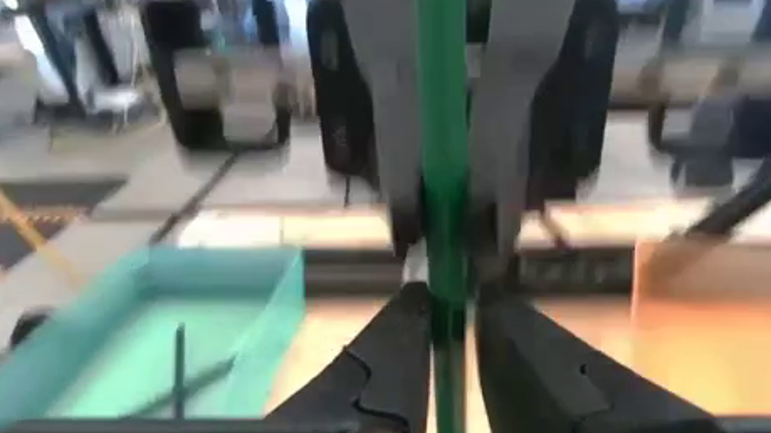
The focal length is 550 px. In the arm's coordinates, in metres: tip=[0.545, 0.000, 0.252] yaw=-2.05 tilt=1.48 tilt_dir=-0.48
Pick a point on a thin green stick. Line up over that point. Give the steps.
Thin green stick: at (440, 108)
Going straight down, the gripper lands at: (455, 310)
Error right in the image ≈ 0.000 m
Error up in the image ≈ -0.007 m (as if seen from straight overhead; perspective puts the point's pixel above the landing spot)
Image right, in the arm's axes = (cos(yaw), sin(yaw)) = (cos(-2.05), sin(-2.05)) = (-0.461, -0.887)
Image up, in the arm's axes = (-sin(yaw), cos(yaw)) = (0.887, -0.461)
Move = error right × image right + error up × image up = 0.000 × (-0.461, -0.887) + (-0.007) × (0.887, -0.461) = (-0.006, 0.003) m
Goal = tip + move = (0.545, 0.000) + (-0.006, 0.003) = (0.539, 0.003) m
Distance to move = √((-0.006)² + 0.003²) = 0.007 m
Lined up before the move (within 0.02 m)? 0.007 < 0.02, so yes
